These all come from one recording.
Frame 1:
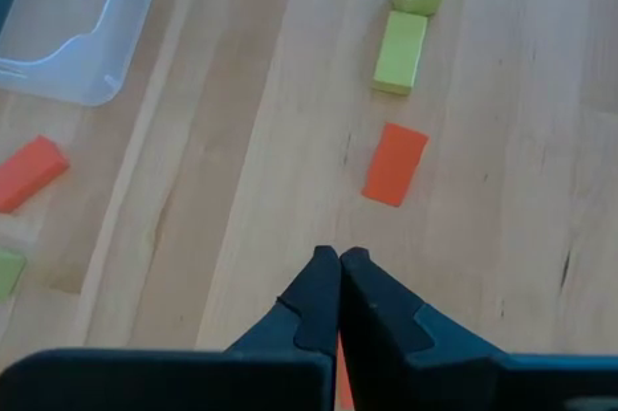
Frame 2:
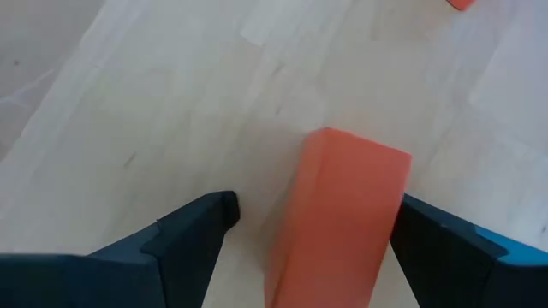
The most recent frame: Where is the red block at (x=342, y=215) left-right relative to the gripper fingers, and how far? right: 0.4 in
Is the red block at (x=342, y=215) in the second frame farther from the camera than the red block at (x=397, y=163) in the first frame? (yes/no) no
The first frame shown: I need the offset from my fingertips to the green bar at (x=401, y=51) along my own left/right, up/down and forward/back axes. right: 2.7 in, up: 1.9 in, forward: 9.9 in
